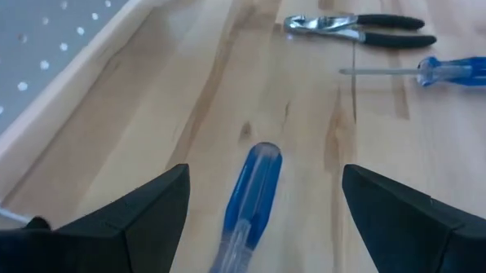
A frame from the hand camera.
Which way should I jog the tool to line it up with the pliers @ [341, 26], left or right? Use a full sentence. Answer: Relative to the end effector, the pliers @ [341, 26] falls on the right.
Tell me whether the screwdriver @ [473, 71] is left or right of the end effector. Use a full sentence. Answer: To line up with the screwdriver @ [473, 71], the gripper must shift right.
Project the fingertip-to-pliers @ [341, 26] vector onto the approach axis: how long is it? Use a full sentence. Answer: The forward distance from the fingertips along the gripper's axis to the pliers @ [341, 26] is 20.4 centimeters.
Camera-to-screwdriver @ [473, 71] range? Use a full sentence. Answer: From the viewpoint of this photo, the screwdriver @ [473, 71] is 22.4 centimeters away.
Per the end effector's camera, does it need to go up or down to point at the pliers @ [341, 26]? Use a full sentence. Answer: In the camera picture, the jaws need to travel toward the pliers @ [341, 26] by going up.
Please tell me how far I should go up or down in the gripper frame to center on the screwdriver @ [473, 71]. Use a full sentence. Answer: From the hand camera's perspective, the screwdriver @ [473, 71] is offset from the gripper centerline by 2.6 centimeters up.
